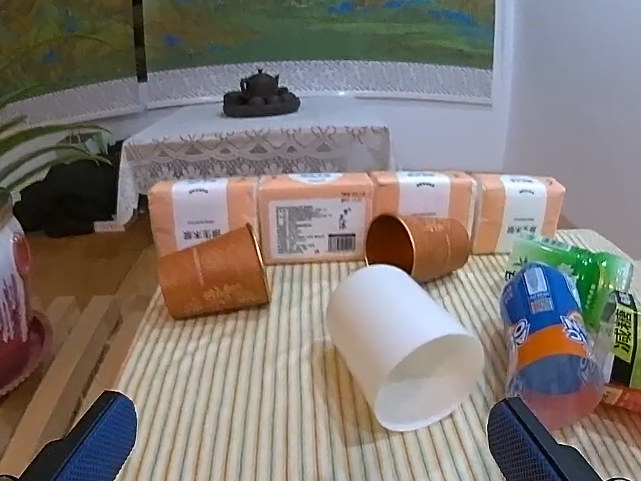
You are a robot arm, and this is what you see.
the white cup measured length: 11.2 centimeters
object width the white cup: 6.6 centimeters
